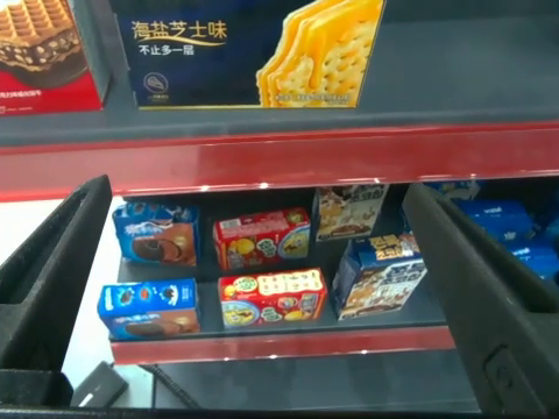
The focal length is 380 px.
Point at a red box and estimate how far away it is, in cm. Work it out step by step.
Pixel: (264, 238)
Edges: (216, 246), (309, 231)
Size in pixels = sqrt((309 - 216)^2 + (246 - 231)^2) = 94 px
Physical size ≈ 15.0 cm
Depth = focal length * physical size / size in pixels = 380 * 15.0 / 94 = 60.6 cm
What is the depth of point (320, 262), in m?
0.651
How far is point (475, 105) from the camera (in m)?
0.276
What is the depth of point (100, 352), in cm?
115.0
